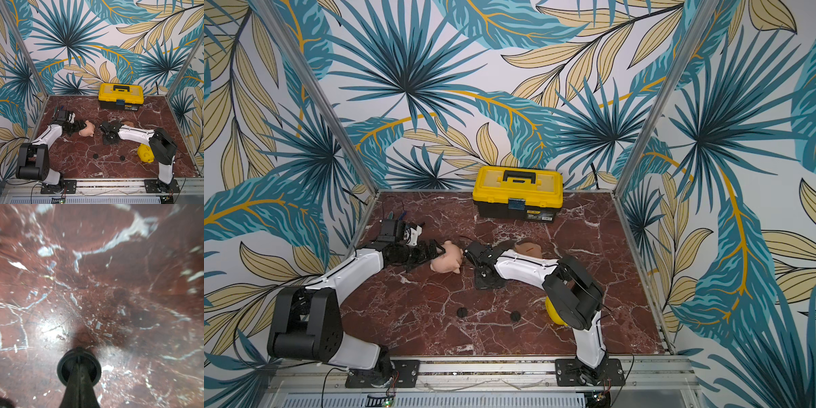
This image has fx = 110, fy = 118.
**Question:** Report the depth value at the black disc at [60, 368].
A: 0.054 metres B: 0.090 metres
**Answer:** B: 0.090 metres

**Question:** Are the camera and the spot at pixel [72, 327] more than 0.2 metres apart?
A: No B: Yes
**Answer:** A: No

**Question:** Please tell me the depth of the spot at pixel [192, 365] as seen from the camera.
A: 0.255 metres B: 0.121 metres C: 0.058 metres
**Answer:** B: 0.121 metres

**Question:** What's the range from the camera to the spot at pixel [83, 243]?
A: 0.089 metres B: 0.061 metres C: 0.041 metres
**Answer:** A: 0.089 metres

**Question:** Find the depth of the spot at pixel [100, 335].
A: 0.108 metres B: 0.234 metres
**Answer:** A: 0.108 metres

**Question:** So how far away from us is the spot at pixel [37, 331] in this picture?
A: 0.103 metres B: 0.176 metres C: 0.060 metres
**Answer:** A: 0.103 metres

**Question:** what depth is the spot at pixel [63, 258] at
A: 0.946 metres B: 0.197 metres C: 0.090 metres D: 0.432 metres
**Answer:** C: 0.090 metres

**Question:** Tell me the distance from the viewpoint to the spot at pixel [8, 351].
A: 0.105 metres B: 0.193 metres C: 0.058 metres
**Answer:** A: 0.105 metres

